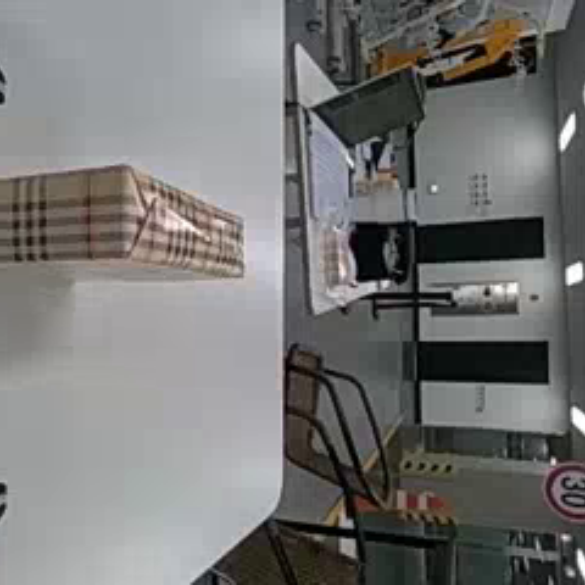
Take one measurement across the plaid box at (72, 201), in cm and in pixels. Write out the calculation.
Actual span ≈ 3.0 cm
Edge pixels: (71, 261), (74, 170)
Apparent span = √((74 - 71)² + (261 - 170)²) = 91 px
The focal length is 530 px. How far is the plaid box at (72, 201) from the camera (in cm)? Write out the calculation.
Distance = focal length × actual span / apparent span = 530 × 3.0 / 91 = 17.5 cm
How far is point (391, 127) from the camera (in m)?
1.405
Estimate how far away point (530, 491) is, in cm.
692.5
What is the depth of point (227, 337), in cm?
49.6
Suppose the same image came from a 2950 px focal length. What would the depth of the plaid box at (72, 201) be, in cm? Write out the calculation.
Distance = focal length × actual span / apparent span = 2950 × 3.0 / 91 = 97.3 cm
